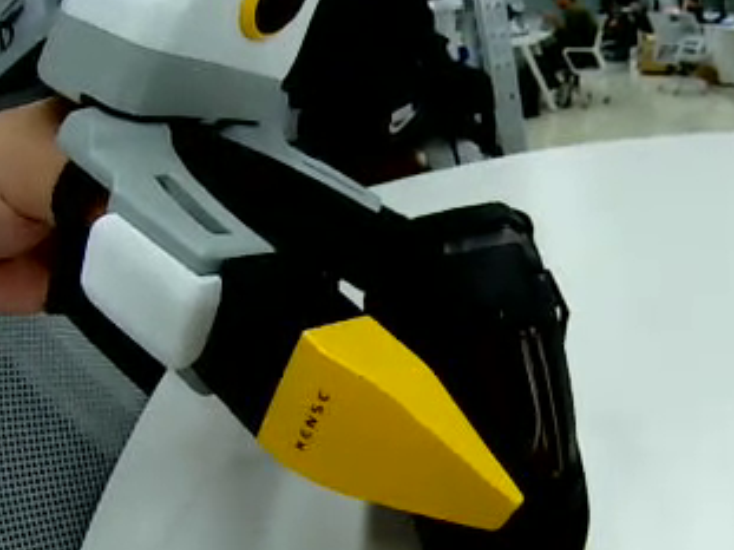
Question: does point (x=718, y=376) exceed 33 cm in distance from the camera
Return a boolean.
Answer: false

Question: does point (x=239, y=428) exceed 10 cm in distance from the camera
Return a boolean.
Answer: true

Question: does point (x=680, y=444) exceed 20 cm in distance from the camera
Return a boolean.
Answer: false

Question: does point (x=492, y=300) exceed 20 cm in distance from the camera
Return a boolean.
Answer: false

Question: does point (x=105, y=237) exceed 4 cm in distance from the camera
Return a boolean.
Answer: true

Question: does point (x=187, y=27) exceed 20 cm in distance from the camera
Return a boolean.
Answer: false

